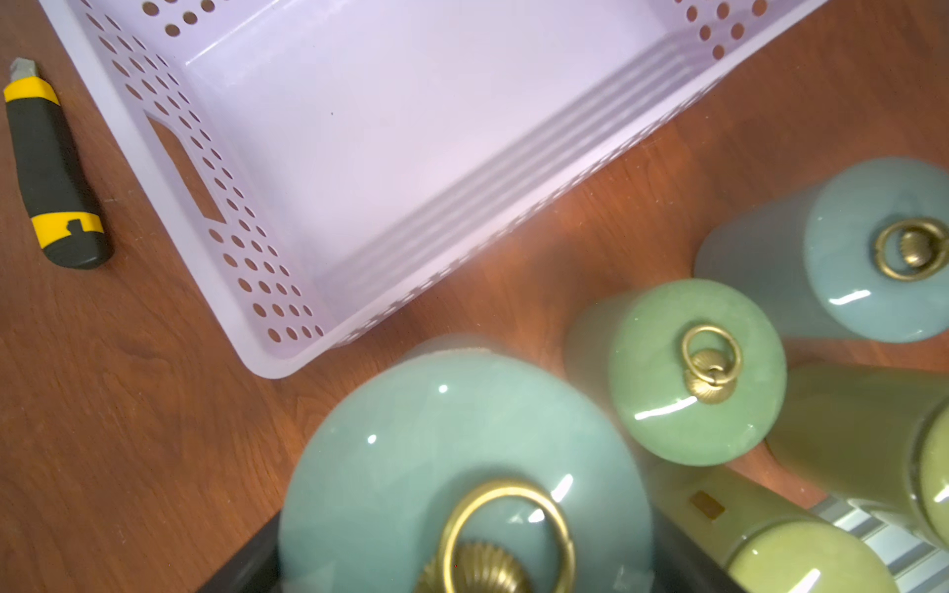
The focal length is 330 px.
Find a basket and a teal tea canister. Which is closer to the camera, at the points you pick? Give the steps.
Basket: at (377, 130), depth ≈ 24.3 cm
Teal tea canister: at (838, 256), depth ≈ 14.6 cm
Depths: 14.6 < 24.3
Answer: teal tea canister
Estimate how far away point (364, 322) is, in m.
0.157
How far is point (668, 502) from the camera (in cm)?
19.5
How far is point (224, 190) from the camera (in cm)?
21.0
